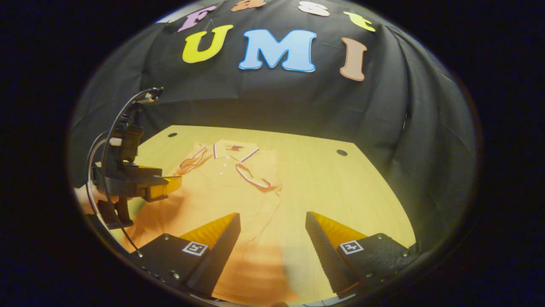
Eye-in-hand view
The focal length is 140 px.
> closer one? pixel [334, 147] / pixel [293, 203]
The closer one is pixel [293, 203].
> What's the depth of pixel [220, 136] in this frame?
Approximately 593 millimeters.
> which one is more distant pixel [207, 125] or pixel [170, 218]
My answer is pixel [207, 125].
